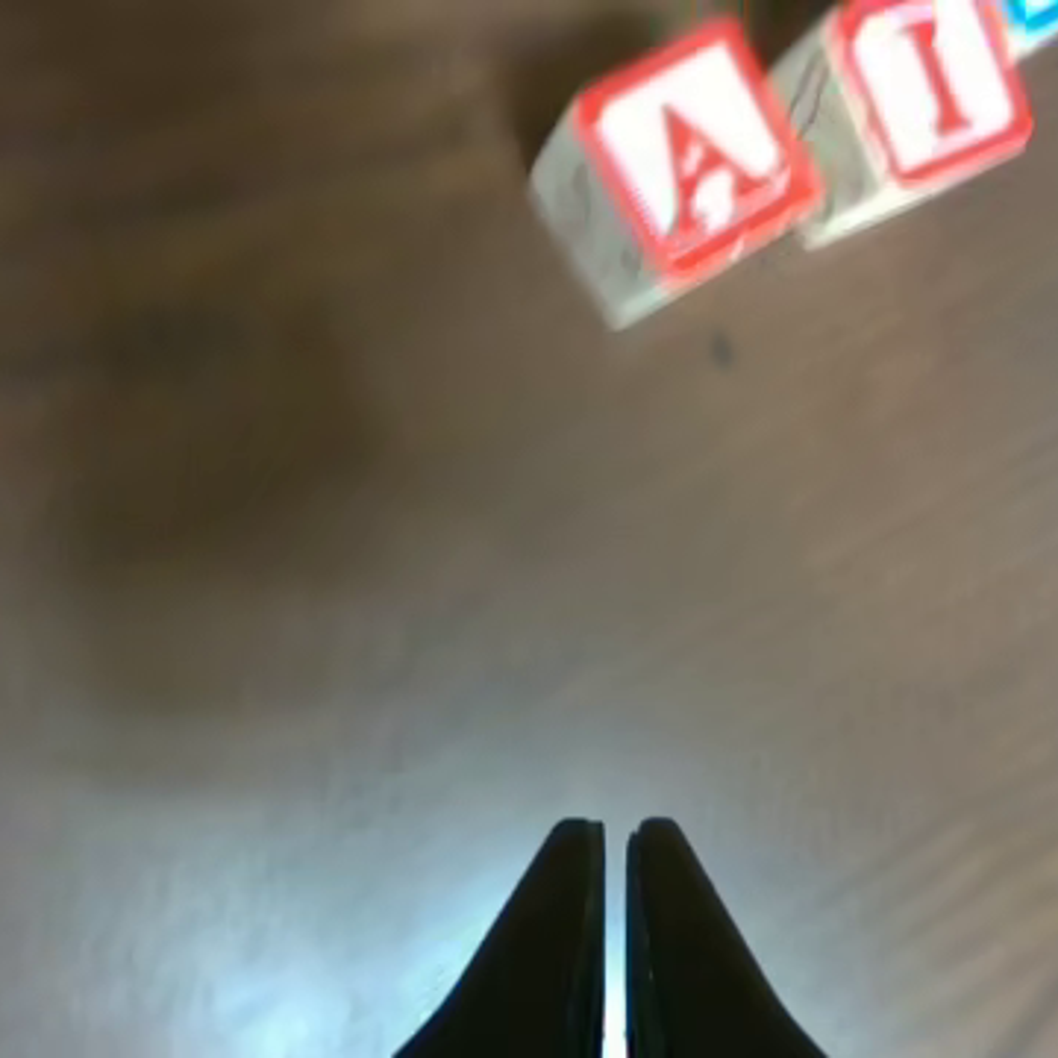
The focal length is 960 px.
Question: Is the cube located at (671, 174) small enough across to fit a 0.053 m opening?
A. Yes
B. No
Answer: A

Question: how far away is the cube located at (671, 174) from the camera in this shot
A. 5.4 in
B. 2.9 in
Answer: A

